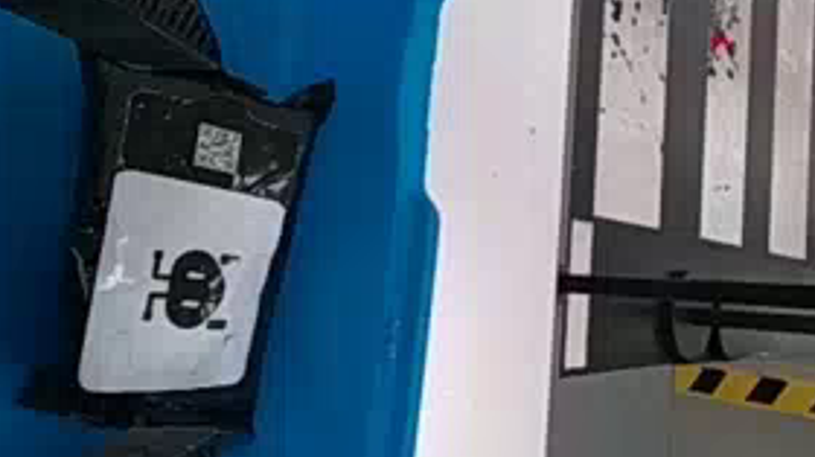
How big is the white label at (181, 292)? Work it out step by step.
Physical span ≈ 6.5 cm
Opposite edges: (162, 390), (202, 187)
Span in the image = √((202 - 162)² + (390 - 187)²) = 207 px
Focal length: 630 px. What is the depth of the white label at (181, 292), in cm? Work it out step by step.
Depth = focal length × physical span / span in the image = 630 × 6.5 / 207 = 19.8 cm
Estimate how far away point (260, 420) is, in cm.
24.2
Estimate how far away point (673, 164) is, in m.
2.18
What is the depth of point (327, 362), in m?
0.23
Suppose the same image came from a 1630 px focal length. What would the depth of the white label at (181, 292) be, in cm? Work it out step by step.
Depth = focal length × physical span / span in the image = 1630 × 6.5 / 207 = 51.2 cm
